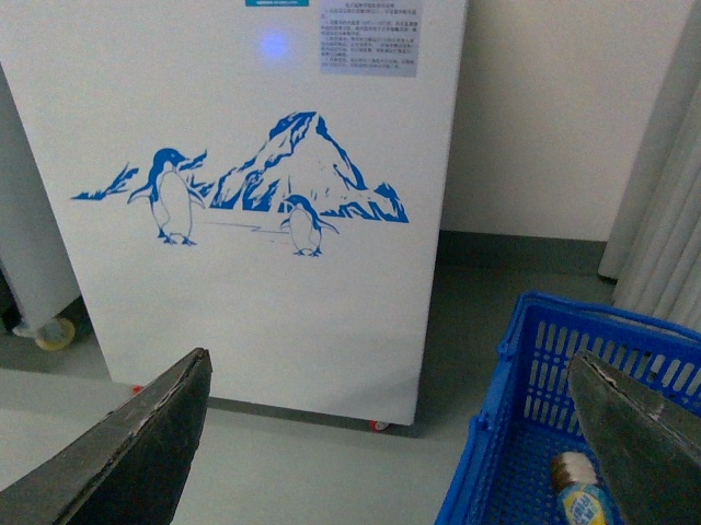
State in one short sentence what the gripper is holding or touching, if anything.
The gripper isn't holding anything; its two dark fingers are open and apart.
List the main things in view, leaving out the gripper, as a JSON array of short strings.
["white freezer or fridge with blue penguin and mountain artwork", "blue plastic basket", "small item with a blue and yellow label", "light curtain"]
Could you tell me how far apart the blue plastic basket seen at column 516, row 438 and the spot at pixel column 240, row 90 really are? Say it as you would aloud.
twenty-four inches
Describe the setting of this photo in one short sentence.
It is an indoor space with a smooth grey floor, a pale wall and a light curtain at the right.
